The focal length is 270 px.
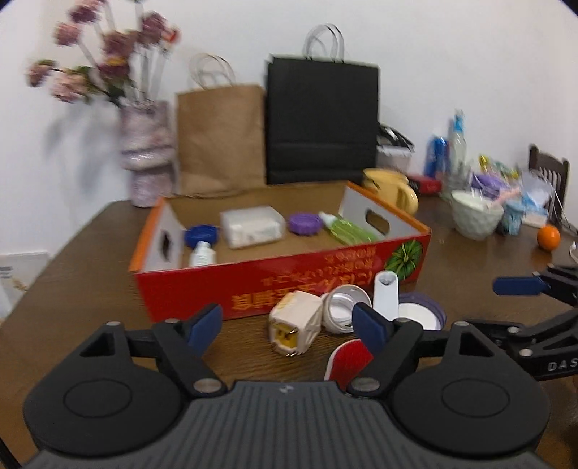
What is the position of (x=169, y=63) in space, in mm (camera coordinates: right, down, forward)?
(-293, -437, 512)

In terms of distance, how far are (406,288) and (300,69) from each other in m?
0.48

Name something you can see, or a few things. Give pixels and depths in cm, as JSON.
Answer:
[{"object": "cream plug adapter", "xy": [294, 327], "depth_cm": 21.0}, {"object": "red cardboard box", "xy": [289, 284], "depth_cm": 26.1}]

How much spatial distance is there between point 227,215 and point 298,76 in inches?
13.57

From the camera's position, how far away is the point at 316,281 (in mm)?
269

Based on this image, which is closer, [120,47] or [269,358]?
[269,358]

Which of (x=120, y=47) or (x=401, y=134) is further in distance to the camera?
(x=401, y=134)

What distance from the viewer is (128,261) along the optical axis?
0.36m

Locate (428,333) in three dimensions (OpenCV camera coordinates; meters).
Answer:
(0.055, 0.036, 0.091)

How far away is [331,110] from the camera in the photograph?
0.54 meters

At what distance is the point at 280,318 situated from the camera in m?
0.21

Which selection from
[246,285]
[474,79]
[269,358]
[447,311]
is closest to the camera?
[269,358]

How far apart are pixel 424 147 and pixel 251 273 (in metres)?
0.74

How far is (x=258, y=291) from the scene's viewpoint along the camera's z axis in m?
0.25

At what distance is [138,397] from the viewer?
0.05 metres

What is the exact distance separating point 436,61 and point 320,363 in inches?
34.23

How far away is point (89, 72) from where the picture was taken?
0.38 meters

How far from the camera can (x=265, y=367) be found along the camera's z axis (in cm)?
21.4
